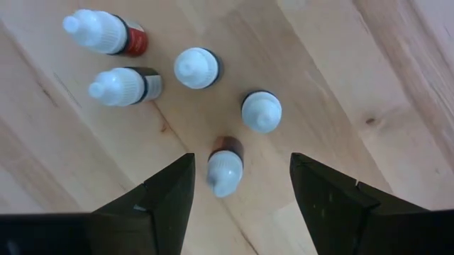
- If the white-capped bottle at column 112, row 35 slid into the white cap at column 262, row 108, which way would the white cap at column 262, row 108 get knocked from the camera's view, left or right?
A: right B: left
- A
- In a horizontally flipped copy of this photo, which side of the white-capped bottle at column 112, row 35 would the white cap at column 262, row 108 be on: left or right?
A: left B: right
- A
